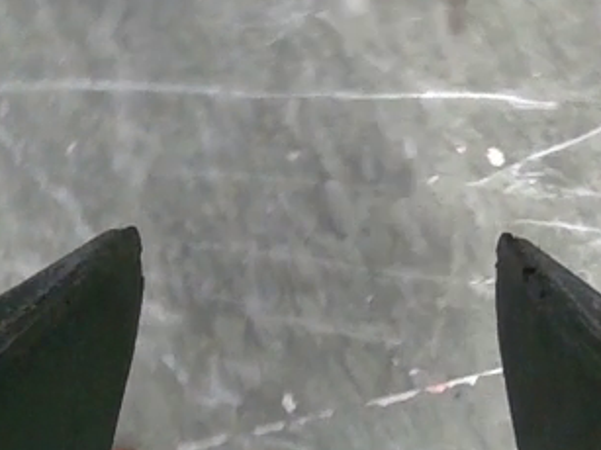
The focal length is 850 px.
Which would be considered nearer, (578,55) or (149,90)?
(578,55)

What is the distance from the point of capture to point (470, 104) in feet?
1.172

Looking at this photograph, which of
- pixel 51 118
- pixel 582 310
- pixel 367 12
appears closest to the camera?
pixel 582 310

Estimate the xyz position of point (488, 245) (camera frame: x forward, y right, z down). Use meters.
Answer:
(0.351, 0.079, 0.008)

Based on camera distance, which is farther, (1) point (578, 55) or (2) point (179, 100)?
(2) point (179, 100)

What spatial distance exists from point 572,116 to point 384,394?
0.142 m

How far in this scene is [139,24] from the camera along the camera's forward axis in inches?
17.23

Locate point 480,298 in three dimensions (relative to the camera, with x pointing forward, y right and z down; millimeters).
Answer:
(352, 75, 30)

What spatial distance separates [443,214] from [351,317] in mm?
62

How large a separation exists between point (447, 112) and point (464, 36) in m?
0.034

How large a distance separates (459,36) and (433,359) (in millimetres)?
139

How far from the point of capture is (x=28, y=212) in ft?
1.517

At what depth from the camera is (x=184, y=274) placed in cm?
41.6

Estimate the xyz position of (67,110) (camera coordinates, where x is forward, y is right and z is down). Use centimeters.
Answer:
(45.5, -12.3, -6.2)

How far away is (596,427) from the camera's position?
0.088 metres

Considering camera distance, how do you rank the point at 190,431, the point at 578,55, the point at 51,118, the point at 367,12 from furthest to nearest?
the point at 51,118 > the point at 190,431 > the point at 367,12 > the point at 578,55

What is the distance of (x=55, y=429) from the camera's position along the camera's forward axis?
0.361ft

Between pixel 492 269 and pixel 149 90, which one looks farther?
pixel 149 90

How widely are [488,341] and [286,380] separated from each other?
0.310 ft

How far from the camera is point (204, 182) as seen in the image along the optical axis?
0.415 m

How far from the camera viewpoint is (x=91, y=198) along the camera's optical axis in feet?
1.456

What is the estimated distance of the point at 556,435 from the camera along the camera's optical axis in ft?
0.342

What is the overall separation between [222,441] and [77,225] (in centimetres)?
13.5
